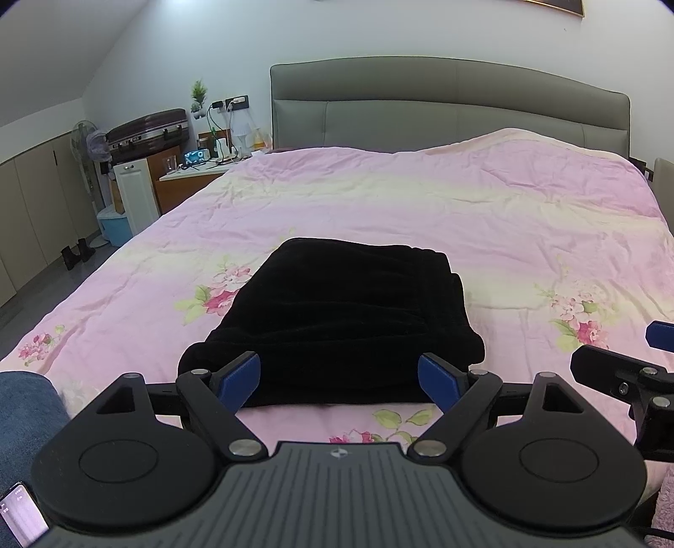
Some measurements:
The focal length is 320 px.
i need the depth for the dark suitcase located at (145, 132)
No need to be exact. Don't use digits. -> one hundred fifty-two centimetres
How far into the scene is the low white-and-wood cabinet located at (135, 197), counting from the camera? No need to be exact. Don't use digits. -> one hundred seventy-five centimetres
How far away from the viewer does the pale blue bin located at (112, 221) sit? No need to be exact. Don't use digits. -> two hundred six centimetres
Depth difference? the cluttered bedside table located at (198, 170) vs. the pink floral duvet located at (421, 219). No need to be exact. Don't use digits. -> eighty-nine centimetres
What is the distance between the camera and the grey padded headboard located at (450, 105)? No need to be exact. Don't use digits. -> one hundred twenty-three centimetres
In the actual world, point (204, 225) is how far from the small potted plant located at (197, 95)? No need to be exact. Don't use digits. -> one hundred sixty centimetres
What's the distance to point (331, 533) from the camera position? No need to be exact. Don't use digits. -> four centimetres
